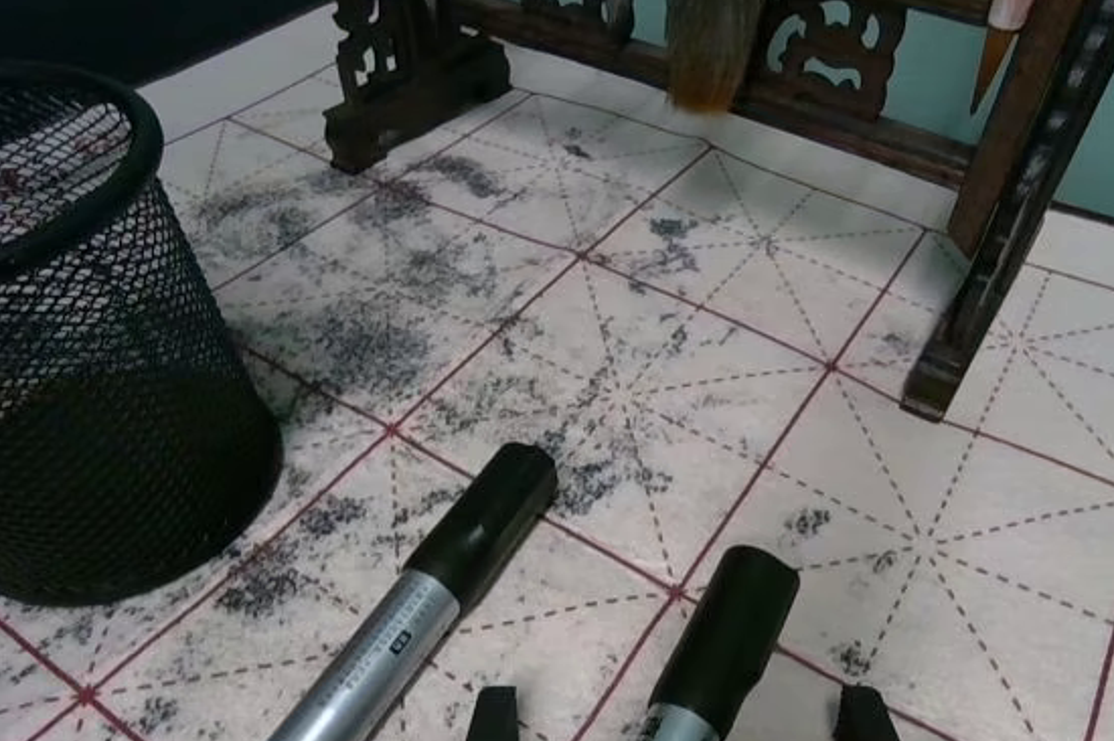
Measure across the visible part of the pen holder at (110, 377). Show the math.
True size ≈ 11.8 cm
Edges: (140, 96), (140, 594)
Size in pixels = 594 − 96 = 498 px
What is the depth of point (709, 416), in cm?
24.7
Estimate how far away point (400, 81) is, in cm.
33.3
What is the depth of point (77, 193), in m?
0.198
